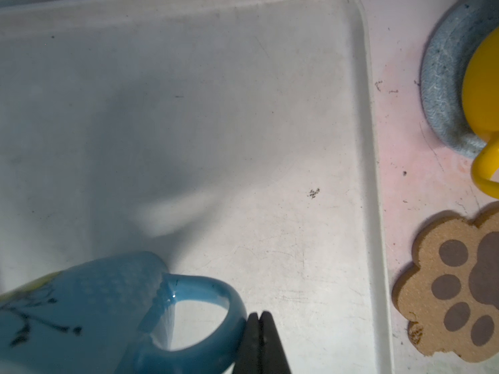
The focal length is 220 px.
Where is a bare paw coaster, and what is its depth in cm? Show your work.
Pixel: (475, 284)
Endpoints: (448, 219), (493, 354)
Span in the image = √((493 − 448)² + (354 − 219)²) = 142 px
Actual span ≈ 11.9 cm
Depth = focal length × actual span ÷ span in the image = 220 × 11.9 ÷ 142 = 18.4 cm
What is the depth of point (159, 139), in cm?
15.1
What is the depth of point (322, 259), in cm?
16.9
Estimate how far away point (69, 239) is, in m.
0.155
